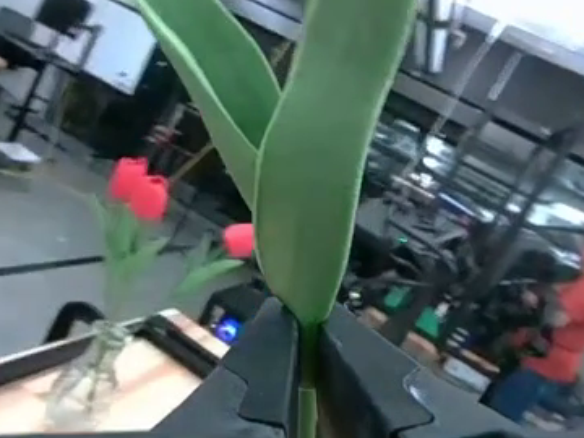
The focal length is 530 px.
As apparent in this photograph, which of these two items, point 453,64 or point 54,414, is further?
point 453,64

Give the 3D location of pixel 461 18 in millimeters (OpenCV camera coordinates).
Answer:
(1522, -1807, 4892)

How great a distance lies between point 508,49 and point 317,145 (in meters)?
5.427

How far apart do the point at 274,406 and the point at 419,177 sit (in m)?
5.156

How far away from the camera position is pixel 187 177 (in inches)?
191.02

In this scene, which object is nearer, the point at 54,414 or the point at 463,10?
the point at 54,414

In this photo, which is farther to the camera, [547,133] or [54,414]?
[547,133]

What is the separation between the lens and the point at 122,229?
0.546 m

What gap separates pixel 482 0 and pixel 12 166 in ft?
13.864

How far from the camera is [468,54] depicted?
16.265ft

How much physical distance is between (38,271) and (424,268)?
2764mm

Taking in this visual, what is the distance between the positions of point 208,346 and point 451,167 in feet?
14.446

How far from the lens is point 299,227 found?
3.78 inches

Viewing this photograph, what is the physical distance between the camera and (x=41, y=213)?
3.720 metres

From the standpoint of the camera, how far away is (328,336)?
0.286ft

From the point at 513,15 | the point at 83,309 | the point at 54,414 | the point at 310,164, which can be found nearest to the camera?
the point at 310,164

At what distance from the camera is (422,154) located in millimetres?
5058

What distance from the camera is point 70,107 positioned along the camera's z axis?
17.453 feet

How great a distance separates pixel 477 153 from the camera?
5.002 metres

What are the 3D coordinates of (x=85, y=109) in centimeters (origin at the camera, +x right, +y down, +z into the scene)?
(-213.9, -113.1, 531.9)

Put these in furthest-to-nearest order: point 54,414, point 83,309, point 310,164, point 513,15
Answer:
point 513,15
point 83,309
point 54,414
point 310,164

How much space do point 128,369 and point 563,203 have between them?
492.5cm

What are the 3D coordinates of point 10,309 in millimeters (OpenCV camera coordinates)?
(-1329, 425, 2376)
